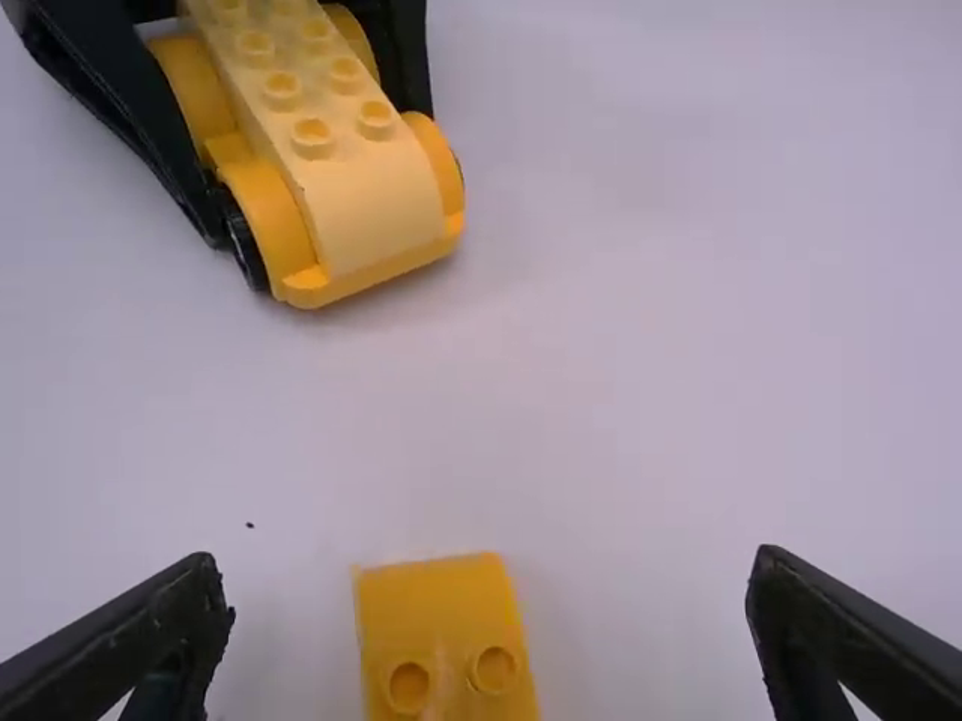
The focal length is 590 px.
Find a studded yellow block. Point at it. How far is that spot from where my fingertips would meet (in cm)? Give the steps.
Where the fingertips would meet: pixel (487, 583), depth ≈ 9.5 cm
Studded yellow block: pixel (439, 622), depth ≈ 11.1 cm
Forward = object depth - fingertip depth = 11.1 - 9.5 = 1.6 cm
Right of the fingertips ≈ -0.9 cm
Down from the fingertips ≈ 1.3 cm
Straight-line distance = √(forward² + right² + down²) = √(1.6² + (-0.9)² + 1.3²) = 2.2 cm
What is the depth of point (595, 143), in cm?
21.2
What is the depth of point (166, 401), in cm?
14.3
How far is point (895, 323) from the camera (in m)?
0.200
